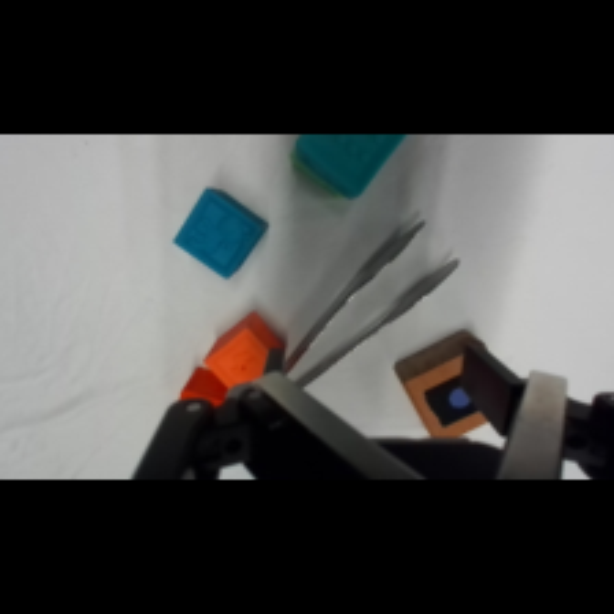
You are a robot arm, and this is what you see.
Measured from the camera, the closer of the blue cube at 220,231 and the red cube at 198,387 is the blue cube.
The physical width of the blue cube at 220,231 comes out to 5.8 cm.
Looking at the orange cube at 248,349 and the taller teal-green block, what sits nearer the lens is the taller teal-green block.
